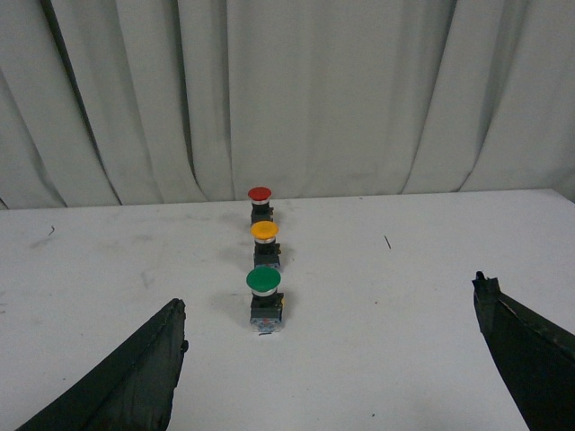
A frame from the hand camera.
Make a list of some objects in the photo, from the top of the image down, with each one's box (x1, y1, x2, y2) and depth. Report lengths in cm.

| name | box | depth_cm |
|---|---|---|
| gray curtain | [0, 0, 575, 208] | 58.4 |
| red push button | [248, 187, 271, 201] | 58.2 |
| yellow push button | [251, 221, 279, 241] | 48.5 |
| green push button | [246, 267, 281, 296] | 39.2 |

